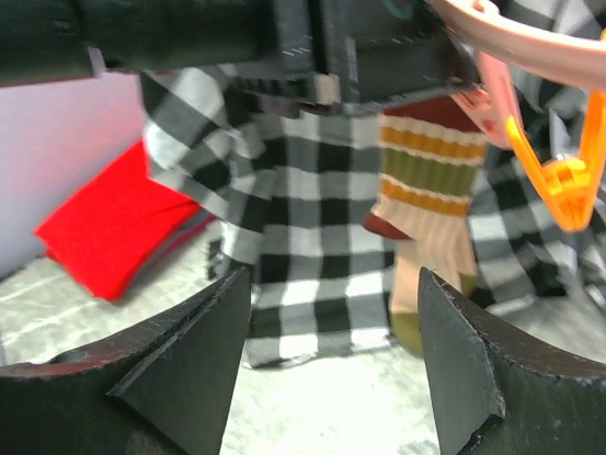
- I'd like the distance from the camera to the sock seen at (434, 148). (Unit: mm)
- 292 millimetres
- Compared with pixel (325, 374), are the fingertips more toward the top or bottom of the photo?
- Top
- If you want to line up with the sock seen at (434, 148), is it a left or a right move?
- Right
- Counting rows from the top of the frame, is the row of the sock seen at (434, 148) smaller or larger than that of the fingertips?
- Smaller
